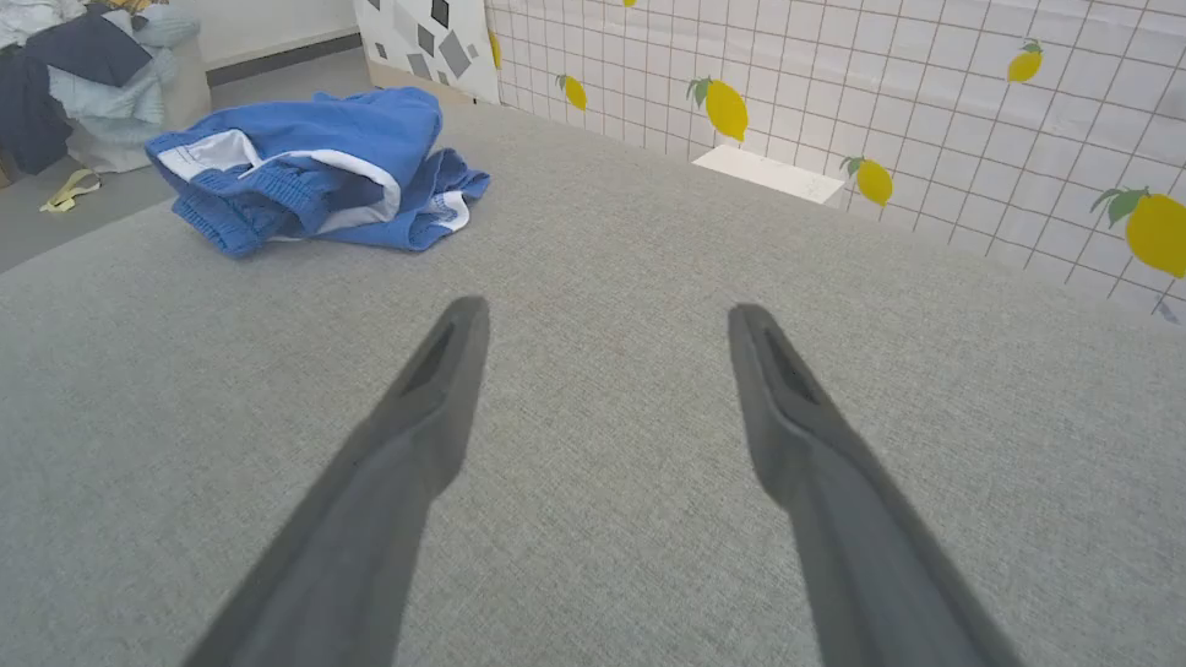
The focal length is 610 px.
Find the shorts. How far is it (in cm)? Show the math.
Position in the image: (316, 168)
Edge pixels: (174, 188), (465, 164)
Size in pixels = sqrt((465 - 174)^2 + (188 - 164)^2) = 292 px
Actual size: about 18.2 cm
Depth = focal length * actual size / size in pixels = 610 * 18.2 / 292 = 38.0 cm
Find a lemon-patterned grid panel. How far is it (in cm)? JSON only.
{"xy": [904, 5], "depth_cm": 75.4}
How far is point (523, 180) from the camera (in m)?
0.45
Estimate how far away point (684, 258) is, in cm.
36.5
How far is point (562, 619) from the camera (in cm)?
20.1
